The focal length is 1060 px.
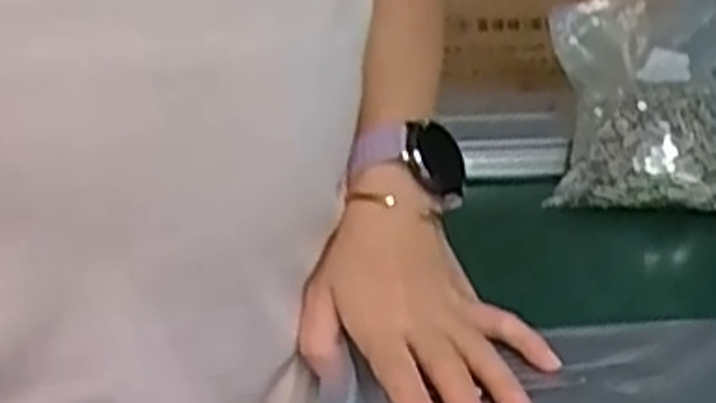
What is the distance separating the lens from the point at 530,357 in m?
0.527

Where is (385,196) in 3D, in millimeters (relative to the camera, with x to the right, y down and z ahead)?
(15, -3, 579)

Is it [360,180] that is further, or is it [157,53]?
[360,180]

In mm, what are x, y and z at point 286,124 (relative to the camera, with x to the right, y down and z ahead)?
(-31, -33, 452)

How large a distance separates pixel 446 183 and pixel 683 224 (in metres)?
0.273

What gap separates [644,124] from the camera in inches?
30.37

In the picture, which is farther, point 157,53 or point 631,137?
point 631,137

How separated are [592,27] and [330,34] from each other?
44.5cm

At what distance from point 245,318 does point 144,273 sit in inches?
4.17

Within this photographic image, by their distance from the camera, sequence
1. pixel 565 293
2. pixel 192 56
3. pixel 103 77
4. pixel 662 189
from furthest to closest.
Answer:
1. pixel 565 293
2. pixel 662 189
3. pixel 103 77
4. pixel 192 56

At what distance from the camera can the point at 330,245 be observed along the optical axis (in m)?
0.547

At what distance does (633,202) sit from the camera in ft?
2.555

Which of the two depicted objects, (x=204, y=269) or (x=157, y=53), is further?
(x=204, y=269)

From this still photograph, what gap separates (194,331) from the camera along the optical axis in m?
0.459

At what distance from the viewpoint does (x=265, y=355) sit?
1.739 ft

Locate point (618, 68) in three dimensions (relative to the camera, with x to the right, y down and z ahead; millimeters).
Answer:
(200, -102, 823)

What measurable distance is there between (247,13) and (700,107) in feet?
1.728

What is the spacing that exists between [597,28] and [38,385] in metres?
0.578

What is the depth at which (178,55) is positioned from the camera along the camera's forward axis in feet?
1.206

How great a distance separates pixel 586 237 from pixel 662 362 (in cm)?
29.3

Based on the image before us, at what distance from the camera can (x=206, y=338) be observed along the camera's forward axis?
0.471 metres

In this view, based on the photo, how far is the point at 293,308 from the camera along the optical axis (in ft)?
1.760

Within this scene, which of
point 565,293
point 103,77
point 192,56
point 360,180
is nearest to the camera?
point 192,56
